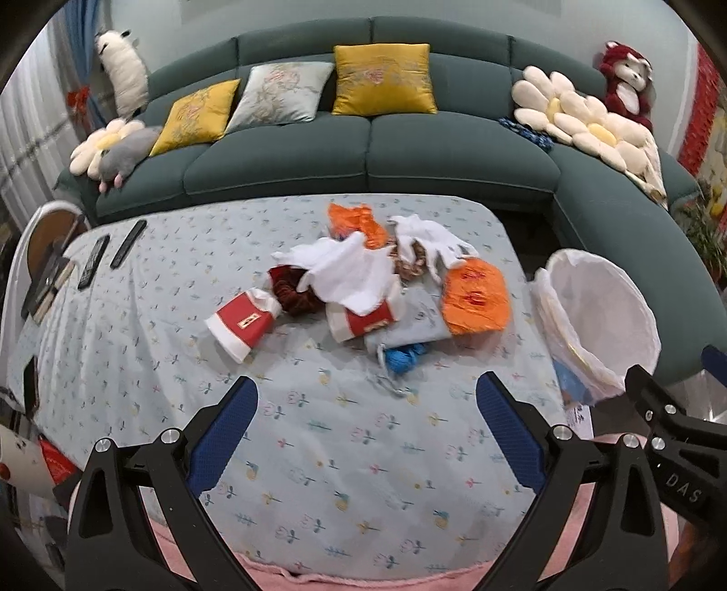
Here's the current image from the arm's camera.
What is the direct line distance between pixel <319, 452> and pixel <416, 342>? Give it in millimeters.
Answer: 155 mm.
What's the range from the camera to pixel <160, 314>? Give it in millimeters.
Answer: 353 mm.
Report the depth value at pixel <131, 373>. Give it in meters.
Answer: 0.288 m.
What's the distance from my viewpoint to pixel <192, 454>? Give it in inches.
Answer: 2.5 in.
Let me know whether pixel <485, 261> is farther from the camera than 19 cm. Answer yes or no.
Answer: Yes.
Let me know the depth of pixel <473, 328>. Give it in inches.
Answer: 11.5 in.
